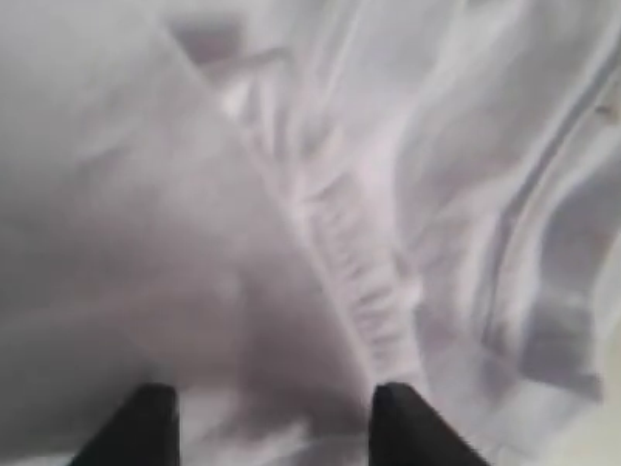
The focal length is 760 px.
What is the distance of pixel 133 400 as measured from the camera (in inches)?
4.20

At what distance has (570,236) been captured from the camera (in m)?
0.177

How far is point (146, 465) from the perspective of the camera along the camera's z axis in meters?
0.092

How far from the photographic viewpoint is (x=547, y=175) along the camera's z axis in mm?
172

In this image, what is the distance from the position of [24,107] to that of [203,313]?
0.146 feet

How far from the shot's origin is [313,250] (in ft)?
0.460

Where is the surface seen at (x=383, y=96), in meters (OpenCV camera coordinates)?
(0.014, -0.026, 0.149)

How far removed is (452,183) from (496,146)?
1.3 cm

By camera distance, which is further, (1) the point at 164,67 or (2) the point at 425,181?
(2) the point at 425,181

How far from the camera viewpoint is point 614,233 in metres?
0.179

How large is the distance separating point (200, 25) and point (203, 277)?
43mm

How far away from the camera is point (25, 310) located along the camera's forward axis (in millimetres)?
117

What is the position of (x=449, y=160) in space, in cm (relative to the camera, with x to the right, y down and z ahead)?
(2.9, -1.5, 16.4)

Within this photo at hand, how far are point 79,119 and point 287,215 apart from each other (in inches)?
1.55

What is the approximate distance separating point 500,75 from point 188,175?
0.254 feet

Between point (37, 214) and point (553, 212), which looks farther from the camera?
point (553, 212)

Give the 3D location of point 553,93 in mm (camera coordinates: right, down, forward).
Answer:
(52, -30, 169)

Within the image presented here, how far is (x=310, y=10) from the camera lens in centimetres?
13.8

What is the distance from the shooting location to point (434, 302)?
0.538 feet

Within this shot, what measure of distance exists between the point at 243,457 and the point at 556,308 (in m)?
0.081
